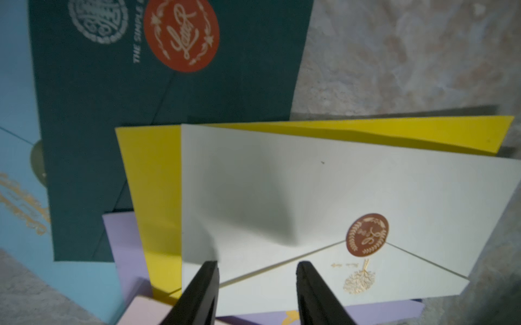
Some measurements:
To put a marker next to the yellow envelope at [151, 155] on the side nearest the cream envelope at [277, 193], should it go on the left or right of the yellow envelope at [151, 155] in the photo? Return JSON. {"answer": "right"}
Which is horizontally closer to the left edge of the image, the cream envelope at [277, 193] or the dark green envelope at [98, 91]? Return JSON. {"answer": "the dark green envelope"}
